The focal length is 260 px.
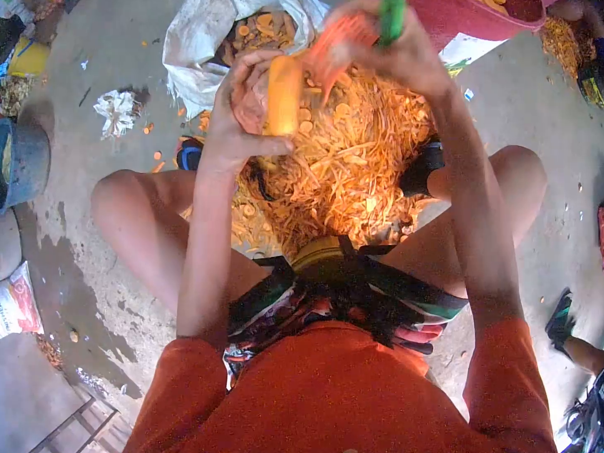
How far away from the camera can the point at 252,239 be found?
81.7cm

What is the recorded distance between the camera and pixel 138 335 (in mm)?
945

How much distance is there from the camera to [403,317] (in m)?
0.372

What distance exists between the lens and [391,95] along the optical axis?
2.048 ft

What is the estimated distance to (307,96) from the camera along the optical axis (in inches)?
20.58

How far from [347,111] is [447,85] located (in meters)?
0.346

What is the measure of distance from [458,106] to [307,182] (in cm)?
48.3

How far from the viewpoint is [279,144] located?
0.209 metres

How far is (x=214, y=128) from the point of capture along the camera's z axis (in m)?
0.254

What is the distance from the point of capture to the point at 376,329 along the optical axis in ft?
1.220

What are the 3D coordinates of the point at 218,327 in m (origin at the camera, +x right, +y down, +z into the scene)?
(-0.107, 0.132, 0.305)

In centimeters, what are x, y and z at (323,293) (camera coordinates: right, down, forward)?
(3.8, 11.4, 43.3)

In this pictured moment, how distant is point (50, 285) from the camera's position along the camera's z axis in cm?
95.3

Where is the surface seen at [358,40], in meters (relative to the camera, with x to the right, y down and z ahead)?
(0.062, -0.183, 0.202)
